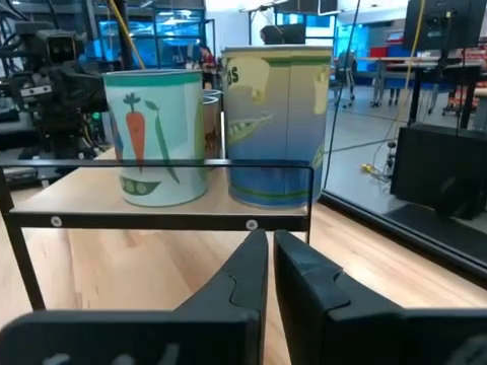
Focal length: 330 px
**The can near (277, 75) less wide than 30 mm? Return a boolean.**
False

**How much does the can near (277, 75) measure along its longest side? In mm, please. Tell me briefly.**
About 97 mm, I think.

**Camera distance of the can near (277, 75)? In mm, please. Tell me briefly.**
The can near (277, 75) sits about 188 mm away.

